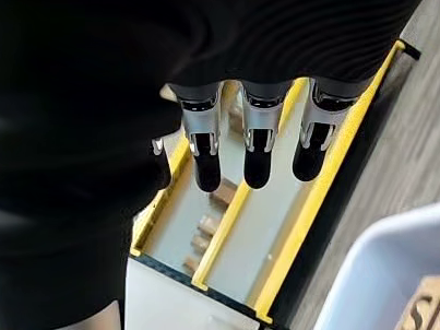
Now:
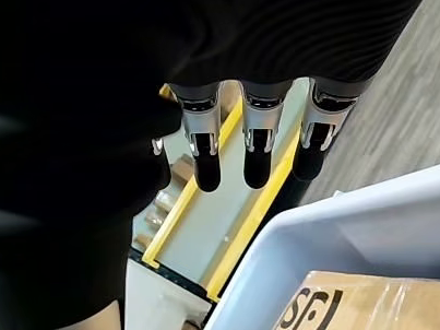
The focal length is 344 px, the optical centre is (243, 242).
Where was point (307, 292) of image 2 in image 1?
[429, 298]
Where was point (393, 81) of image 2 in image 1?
[431, 83]
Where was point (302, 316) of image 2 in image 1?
[432, 323]
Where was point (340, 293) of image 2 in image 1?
out of view
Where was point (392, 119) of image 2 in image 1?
[436, 121]
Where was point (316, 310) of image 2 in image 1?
out of view
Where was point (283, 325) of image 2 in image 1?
out of view
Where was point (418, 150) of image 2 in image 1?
out of view
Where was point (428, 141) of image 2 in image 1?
out of view
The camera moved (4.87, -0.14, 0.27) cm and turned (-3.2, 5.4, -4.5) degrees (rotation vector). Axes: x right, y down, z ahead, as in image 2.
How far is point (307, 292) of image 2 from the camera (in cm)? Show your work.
Match in image 1: (429, 298)
Lens distortion: small
Without the rotation = (429, 298) rotated by (3.2, -5.4, 4.5) degrees = (384, 289)
Disparity in x = 384 − 307 = 77 px
Pixels from centre = 384 − 243 = 141 px
Depth = (focal length × move right − pixels from centre × move ahead) / disparity = (344 × 4.87 − 141 × 0.27) / 77 = (1675.28 − 38.07) / 77 = 1637.21 / 77 = 21.3 cm
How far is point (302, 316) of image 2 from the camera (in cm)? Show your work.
Match in image 1: (432, 323)
Lens distortion: small
Without the rotation = (432, 323) rotated by (3.2, -5.4, 4.5) degrees = (384, 312)
Disparity in x = 384 − 302 = 82 px
Pixels from centre = 384 − 243 = 141 px
Depth = (focal length × move right − pixels from centre × move ahead) / disparity = (344 × 4.87 − 141 × 0.27) / 82 = (1675.28 − 38.07) / 82 = 1637.21 / 82 = 20.0 cm
